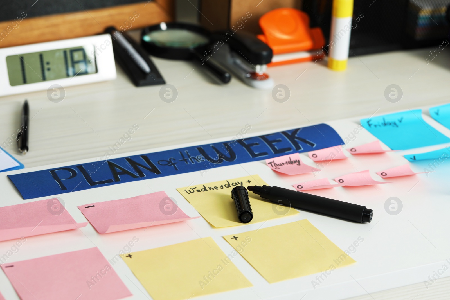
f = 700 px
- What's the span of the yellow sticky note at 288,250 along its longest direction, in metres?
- 0.107 m
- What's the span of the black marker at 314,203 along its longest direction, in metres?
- 0.110 m
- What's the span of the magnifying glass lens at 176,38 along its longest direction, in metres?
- 0.085 m
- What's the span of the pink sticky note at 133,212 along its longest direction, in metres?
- 0.096 m
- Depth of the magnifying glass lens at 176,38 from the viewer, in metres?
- 0.901 m
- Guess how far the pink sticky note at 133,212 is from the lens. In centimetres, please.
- 59.2 cm
